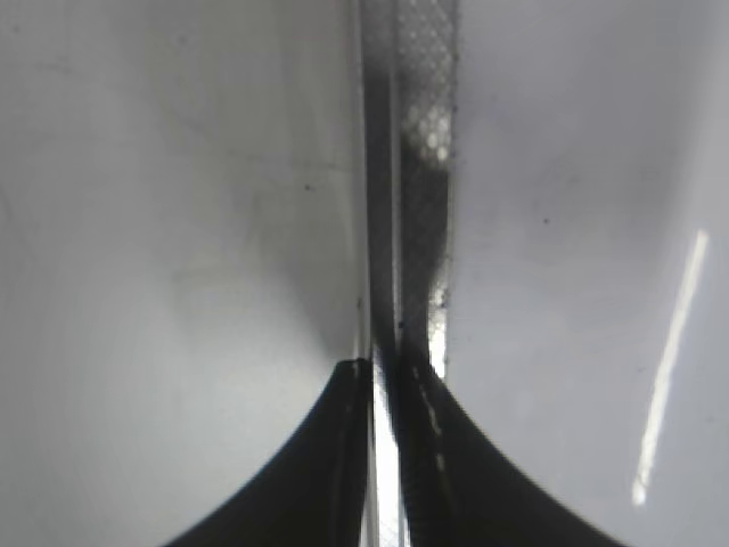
How much distance separates the camera from the point at (517, 72)? Roughly is fine. Tell me briefly. -> About 10 cm.
Would you say the point at (579, 467) sits under 7 cm away from the camera? -> Nope.
What's the distance from my viewpoint to the point at (460, 214)? Roughly is fine. Tell me briefly. -> Somewhere near 11 cm.
What distance separates the point at (301, 108) from the camera? Roughly is fine. Tell me briefly. -> It's 10 cm away.
